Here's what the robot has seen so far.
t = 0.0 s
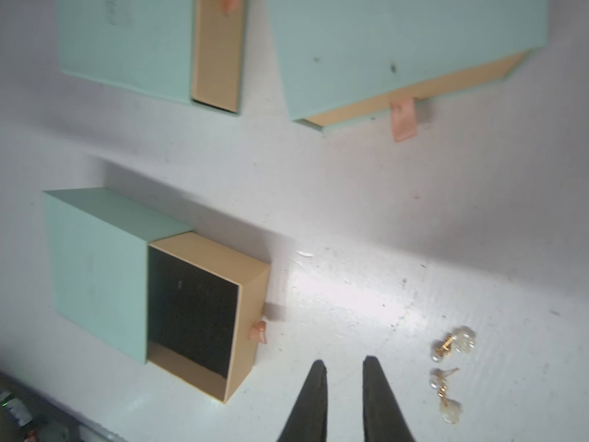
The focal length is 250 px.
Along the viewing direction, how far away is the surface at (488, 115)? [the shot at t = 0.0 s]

Relative to the camera, the surface at (488, 115) sits at a depth of 10.6 centimetres.

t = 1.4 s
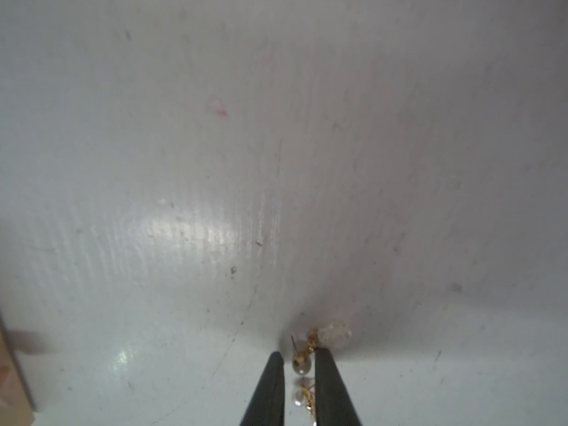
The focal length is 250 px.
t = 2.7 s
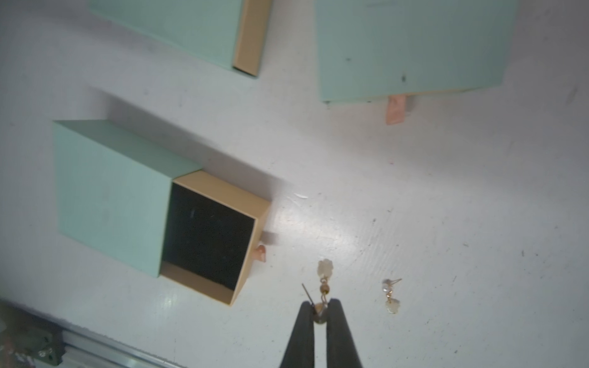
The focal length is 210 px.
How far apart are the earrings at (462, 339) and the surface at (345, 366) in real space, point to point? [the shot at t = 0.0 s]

Between the earrings at (462, 339) and the surface at (345, 366), the distance is 7.3 centimetres.

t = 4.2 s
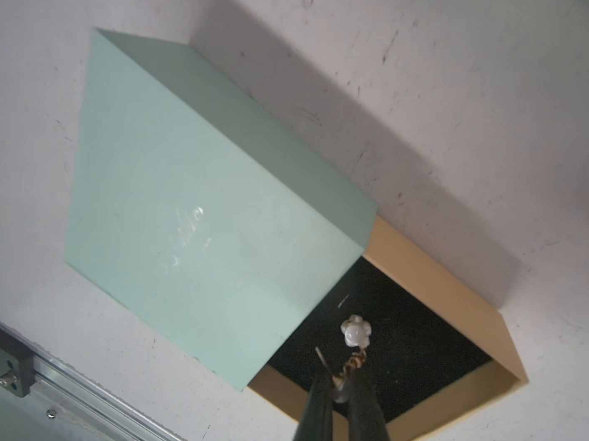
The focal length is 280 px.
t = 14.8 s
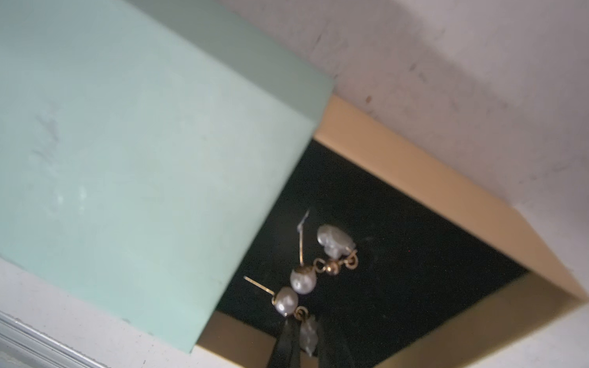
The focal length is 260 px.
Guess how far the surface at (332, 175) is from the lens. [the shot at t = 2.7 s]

The surface at (332, 175) appears at a camera distance of 16.6 centimetres.

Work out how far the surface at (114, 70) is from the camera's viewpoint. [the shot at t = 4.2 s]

The depth of the surface at (114, 70) is 8.0 centimetres.

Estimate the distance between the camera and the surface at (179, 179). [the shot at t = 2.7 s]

The surface at (179, 179) is at a depth of 15.9 centimetres.

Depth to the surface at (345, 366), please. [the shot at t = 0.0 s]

Relative to the camera, the surface at (345, 366) sits at a depth of 15.9 centimetres.

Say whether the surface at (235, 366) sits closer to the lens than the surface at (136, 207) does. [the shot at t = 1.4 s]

No

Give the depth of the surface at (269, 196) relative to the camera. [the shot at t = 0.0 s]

Seen from the camera, the surface at (269, 196) lies at a depth of 15.8 centimetres.

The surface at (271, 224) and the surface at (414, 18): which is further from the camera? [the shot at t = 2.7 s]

Of the surface at (271, 224) and the surface at (414, 18), the camera is farther from the surface at (271, 224).

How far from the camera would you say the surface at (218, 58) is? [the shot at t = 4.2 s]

The distance from the camera to the surface at (218, 58) comes out to 10.5 centimetres.

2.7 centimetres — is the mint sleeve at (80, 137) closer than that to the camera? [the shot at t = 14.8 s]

No

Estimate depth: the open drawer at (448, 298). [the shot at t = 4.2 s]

The camera sees the open drawer at (448, 298) at a depth of 9.4 centimetres.

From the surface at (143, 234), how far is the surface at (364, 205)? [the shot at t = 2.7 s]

The surface at (364, 205) lies at a distance from the surface at (143, 234) of about 18.0 centimetres.

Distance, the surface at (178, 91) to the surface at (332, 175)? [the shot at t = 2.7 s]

The segment joining the surface at (178, 91) and the surface at (332, 175) has a length of 13.5 centimetres.

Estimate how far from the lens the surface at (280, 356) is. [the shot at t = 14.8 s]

The distance from the camera to the surface at (280, 356) comes out to 7.1 centimetres.

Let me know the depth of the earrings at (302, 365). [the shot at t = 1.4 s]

The earrings at (302, 365) appear at a camera distance of 9.3 centimetres.

